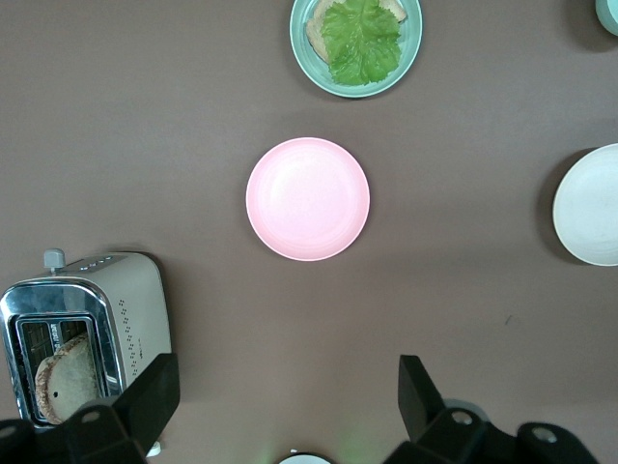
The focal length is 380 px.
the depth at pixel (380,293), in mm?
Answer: 654
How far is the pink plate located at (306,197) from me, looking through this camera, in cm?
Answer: 62.4
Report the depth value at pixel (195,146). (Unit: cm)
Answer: 61.6
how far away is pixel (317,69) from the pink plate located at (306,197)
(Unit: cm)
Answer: 20.1
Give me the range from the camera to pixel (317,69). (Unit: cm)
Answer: 57.8
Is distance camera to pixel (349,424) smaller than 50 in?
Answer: Yes.
